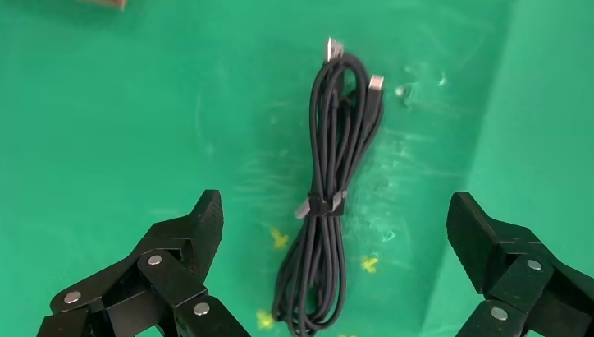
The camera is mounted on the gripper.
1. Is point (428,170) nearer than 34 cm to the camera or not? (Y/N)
Y
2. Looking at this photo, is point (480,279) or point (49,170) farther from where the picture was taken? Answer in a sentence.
The more distant is point (49,170).
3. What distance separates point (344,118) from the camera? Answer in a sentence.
The depth is 21.9 cm.
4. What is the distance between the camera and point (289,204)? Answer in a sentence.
It's 24.3 cm away.
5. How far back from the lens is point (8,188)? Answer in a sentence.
I'd estimate 26.7 cm.
